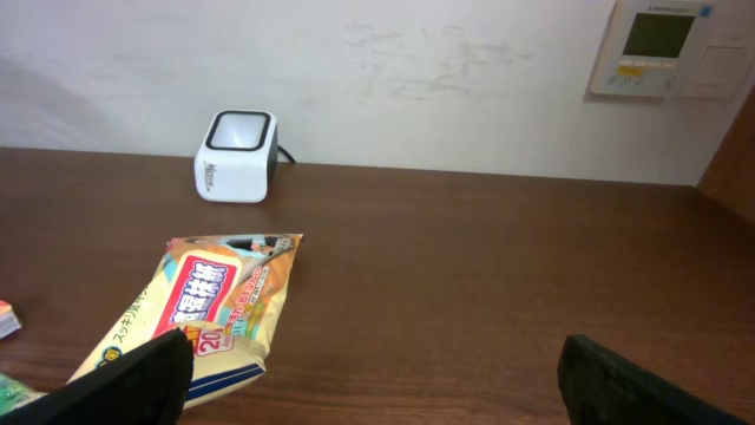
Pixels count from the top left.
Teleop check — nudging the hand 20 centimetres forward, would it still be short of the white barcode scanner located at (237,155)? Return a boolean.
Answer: true
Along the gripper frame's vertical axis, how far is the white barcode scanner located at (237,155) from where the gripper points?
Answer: down by 6.3 centimetres
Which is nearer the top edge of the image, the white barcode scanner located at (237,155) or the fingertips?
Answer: the white barcode scanner located at (237,155)
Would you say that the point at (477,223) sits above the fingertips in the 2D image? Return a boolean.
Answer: true
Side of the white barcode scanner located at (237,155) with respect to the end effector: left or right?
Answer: left
